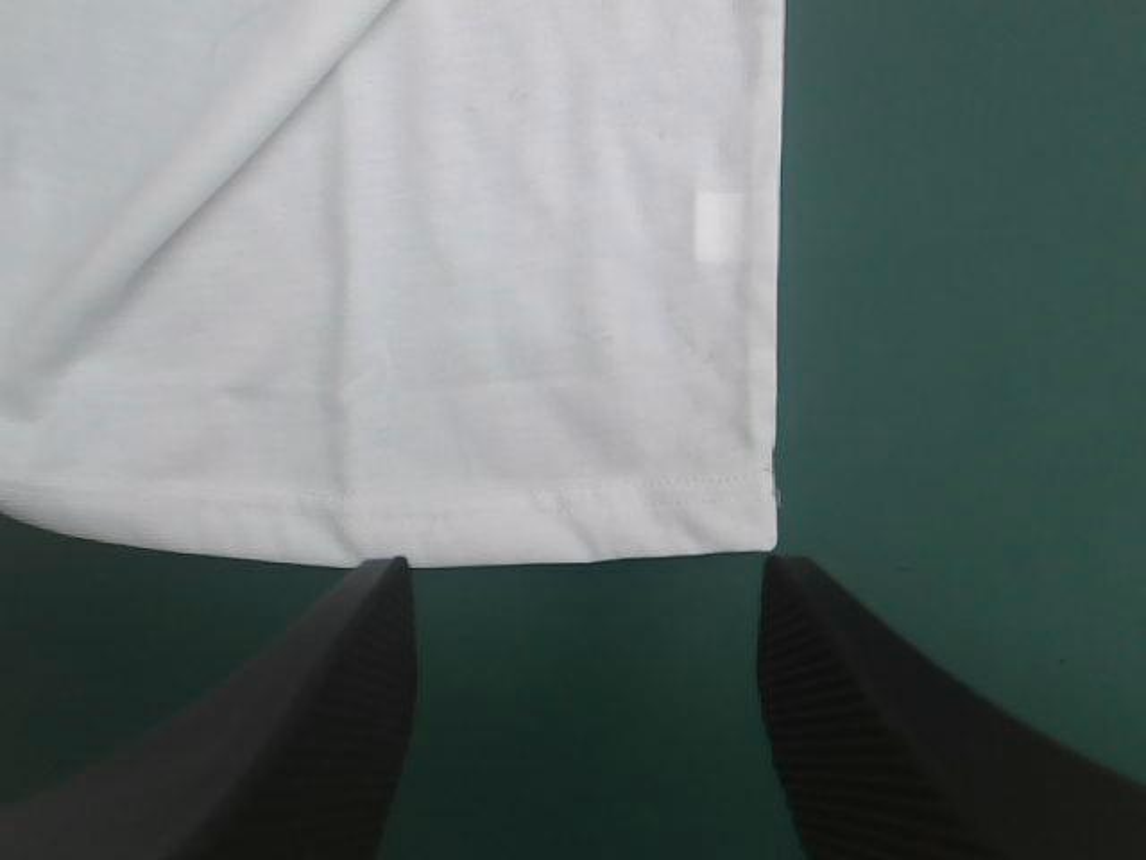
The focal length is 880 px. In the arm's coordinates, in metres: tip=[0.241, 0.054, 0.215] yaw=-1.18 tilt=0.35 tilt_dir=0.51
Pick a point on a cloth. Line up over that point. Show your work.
Cloth: at (371, 276)
Spot straight below the gripper: (593, 494)
Error right in the image ≈ -0.064 m
Error up in the image ≈ 0.062 m
Image right, in the arm's axes = (cos(yaw), sin(yaw)) = (cos(-1.18), sin(-1.18)) = (0.381, -0.925)
Image up, in the arm's axes = (-sin(yaw), cos(yaw)) = (0.925, 0.381)
Move = error right · image right + error up · image up = -0.064 · (0.381, -0.925) + 0.062 · (0.925, 0.381) = (0.033, 0.083) m
Goal = tip + move = (0.241, 0.054) + (0.033, 0.083) = (0.274, 0.137) m
Length of the move = √(0.033² + 0.083²) = 0.089 m
Lined up already (within 0.02 m)? 0.089 ≥ 0.02, so no
